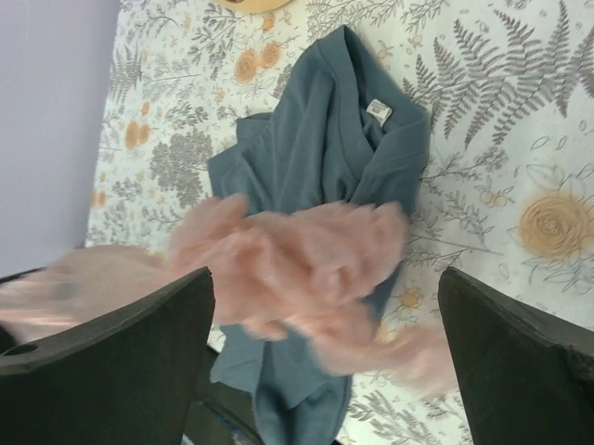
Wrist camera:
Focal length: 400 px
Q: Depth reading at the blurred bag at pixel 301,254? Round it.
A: 8 inches from the camera.
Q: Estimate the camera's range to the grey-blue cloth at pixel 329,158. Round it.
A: The grey-blue cloth at pixel 329,158 sits about 14 inches away.
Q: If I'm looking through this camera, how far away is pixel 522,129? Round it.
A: I'd say 11 inches.
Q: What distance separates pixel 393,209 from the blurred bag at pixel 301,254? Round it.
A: Approximately 3 inches.
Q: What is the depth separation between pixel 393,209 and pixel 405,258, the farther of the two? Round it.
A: About 3 inches.
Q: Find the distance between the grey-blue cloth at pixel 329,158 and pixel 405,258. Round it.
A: 4 inches
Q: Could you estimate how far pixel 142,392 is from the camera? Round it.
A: 4 inches.
